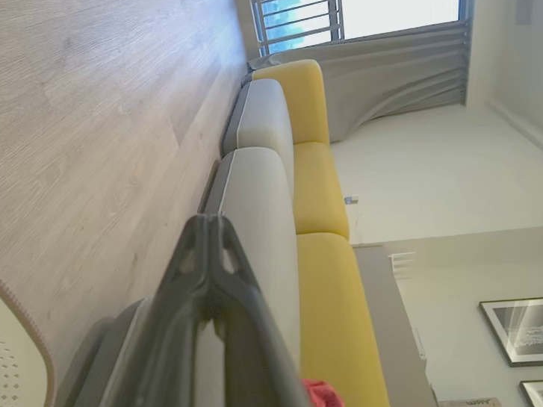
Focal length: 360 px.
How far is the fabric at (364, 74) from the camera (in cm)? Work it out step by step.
Actual size ≈ 80.8 cm
Opposite edges: (358, 38), (373, 118)
Size in the image = √((373 - 358)² + (118 - 38)²) = 81 px
Depth = focal length · actual size / size in the image = 360 · 80.8 / 81 = 359.1 cm
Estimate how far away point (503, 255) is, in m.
2.34
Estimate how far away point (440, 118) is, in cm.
366.8
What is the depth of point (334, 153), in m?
3.56
